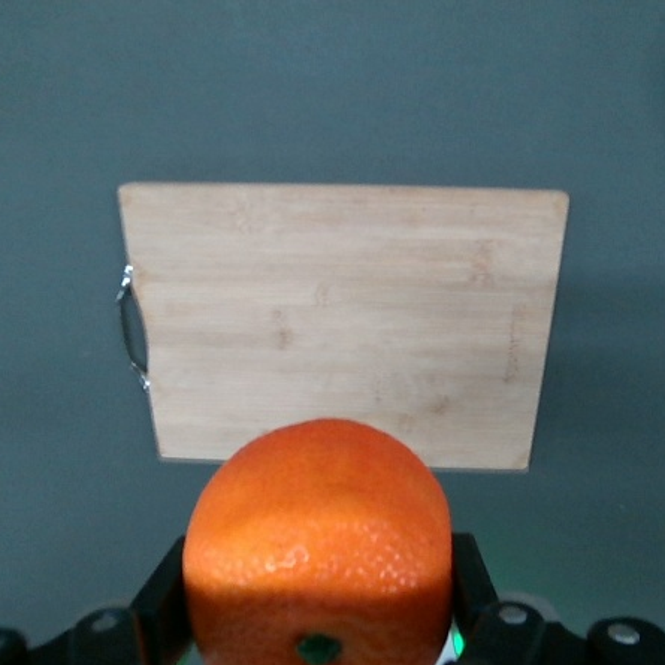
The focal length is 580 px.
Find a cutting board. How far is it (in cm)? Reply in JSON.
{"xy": [390, 307], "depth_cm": 45.5}
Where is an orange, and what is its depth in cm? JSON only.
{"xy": [317, 553], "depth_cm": 11.5}
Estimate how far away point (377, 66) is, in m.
0.399
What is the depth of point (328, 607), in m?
0.114
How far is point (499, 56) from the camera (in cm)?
39.3
